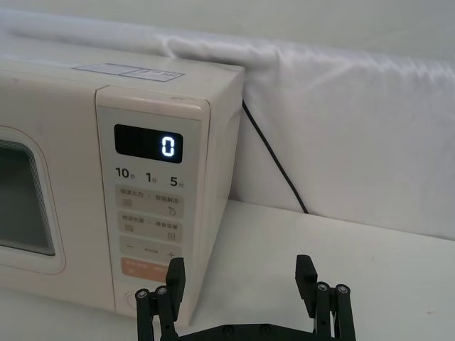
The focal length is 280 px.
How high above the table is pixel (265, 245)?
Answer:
0.0 cm
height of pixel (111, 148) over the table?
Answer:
21.5 cm
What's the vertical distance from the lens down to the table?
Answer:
30.6 cm
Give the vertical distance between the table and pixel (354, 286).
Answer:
0.0 cm
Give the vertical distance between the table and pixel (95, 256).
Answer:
9.7 cm
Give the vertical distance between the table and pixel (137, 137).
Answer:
22.7 cm
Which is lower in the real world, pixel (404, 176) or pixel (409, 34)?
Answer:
pixel (404, 176)
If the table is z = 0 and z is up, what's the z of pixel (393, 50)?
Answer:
30.7 cm
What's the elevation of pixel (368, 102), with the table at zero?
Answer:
23.0 cm
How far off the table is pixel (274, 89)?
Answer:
22.7 cm
